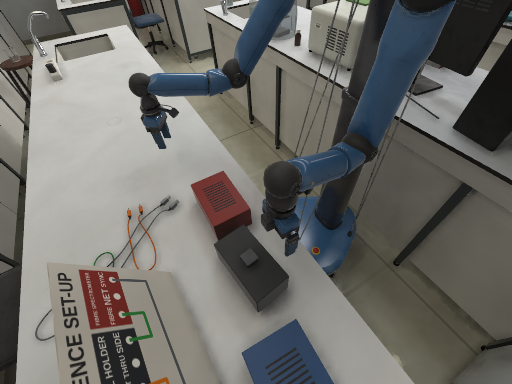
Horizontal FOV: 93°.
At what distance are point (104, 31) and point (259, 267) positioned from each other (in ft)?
8.465

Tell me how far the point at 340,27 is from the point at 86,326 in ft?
5.394

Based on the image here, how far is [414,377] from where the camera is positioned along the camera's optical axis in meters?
1.220

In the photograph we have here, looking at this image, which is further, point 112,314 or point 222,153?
point 222,153

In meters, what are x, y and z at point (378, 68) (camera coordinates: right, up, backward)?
(0.268, 0.271, -0.535)

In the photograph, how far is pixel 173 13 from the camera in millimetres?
3553

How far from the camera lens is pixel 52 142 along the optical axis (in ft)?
3.682

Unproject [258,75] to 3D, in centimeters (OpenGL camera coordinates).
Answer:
(2.2, 102.0, -213.6)

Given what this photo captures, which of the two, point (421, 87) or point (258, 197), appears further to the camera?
point (421, 87)

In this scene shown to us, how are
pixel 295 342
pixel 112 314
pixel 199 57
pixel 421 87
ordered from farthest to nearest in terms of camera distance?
pixel 199 57 > pixel 421 87 > pixel 295 342 > pixel 112 314

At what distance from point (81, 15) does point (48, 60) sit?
5.833ft

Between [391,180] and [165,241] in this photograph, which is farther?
[391,180]

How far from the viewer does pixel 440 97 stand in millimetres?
1207

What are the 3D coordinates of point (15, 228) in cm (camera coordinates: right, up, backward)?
(-175.4, -26.6, -178.0)

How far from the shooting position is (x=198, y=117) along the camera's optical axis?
1197 millimetres

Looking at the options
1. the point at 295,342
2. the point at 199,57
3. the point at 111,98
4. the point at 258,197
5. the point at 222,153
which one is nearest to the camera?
the point at 295,342

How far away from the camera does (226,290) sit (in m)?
0.655

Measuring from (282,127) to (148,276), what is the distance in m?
1.801

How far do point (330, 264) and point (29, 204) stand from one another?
1356 mm

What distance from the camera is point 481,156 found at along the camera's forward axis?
93.2 cm

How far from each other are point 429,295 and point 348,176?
98.2 cm

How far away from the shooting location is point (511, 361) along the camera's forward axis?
995mm

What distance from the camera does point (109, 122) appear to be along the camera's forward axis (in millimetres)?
1206
